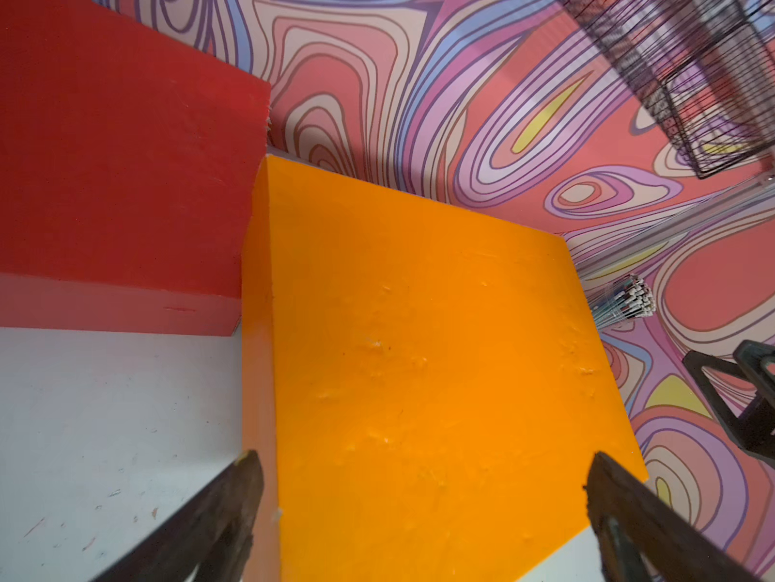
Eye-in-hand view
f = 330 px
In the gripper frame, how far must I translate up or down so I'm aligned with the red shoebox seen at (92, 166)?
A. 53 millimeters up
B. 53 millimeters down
A. 53 millimeters up
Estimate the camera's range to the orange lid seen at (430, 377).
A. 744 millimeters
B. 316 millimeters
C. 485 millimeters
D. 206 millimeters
D. 206 millimeters
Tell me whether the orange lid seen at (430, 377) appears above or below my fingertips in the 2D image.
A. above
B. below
A. above
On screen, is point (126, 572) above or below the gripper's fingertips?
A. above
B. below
B. below
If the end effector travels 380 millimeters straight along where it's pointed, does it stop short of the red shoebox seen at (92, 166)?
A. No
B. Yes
A. No
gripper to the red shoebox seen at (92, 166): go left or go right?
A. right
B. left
B. left
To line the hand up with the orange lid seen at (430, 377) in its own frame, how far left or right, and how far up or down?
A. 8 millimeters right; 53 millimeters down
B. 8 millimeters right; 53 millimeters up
A. 8 millimeters right; 53 millimeters down
